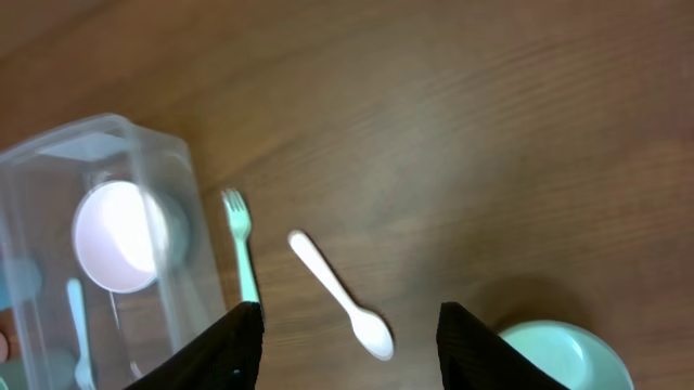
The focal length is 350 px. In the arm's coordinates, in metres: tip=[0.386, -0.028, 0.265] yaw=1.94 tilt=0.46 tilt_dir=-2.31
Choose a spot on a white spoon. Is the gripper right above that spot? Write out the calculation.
White spoon: pixel (372, 334)
Spot straight below the gripper: (402, 223)
Error right in the image ≈ -0.029 m
Error up in the image ≈ -0.114 m
Image right, in the arm's axes = (cos(yaw), sin(yaw)) = (cos(1.94), sin(1.94)) = (-0.361, 0.933)
Image up, in the arm's axes = (-sin(yaw), cos(yaw)) = (-0.933, -0.361)
Move = error right * image right + error up * image up = -0.029 * (-0.361, 0.933) + (-0.114) * (-0.933, -0.361) = (0.117, 0.014) m
New position = tip + move = (0.386, -0.028) + (0.117, 0.014) = (0.503, -0.014) m
Distance to move = sqrt(0.117^2 + 0.014^2) = 0.118 m
Lined up (within 0.02 m)? 0.118 >= 0.02, so no
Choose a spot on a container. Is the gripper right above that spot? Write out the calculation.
Container: pixel (100, 151)
Spot straight below the gripper: (402, 223)
Error right in the image ≈ -0.335 m
Error up in the image ≈ 0.075 m
Image right, in the arm's axes = (cos(yaw), sin(yaw)) = (cos(1.94), sin(1.94)) = (-0.361, 0.933)
Image up, in the arm's axes = (-sin(yaw), cos(yaw)) = (-0.933, -0.361)
Move = error right * image right + error up * image up = -0.335 * (-0.361, 0.933) + 0.075 * (-0.933, -0.361) = (0.051, -0.340) m
New position = tip + move = (0.386, -0.028) + (0.051, -0.340) = (0.437, -0.368) m
Distance to move = sqrt(0.051^2 + (-0.340)^2) = 0.344 m
Lined up (within 0.02 m)? 0.344 >= 0.02, so no
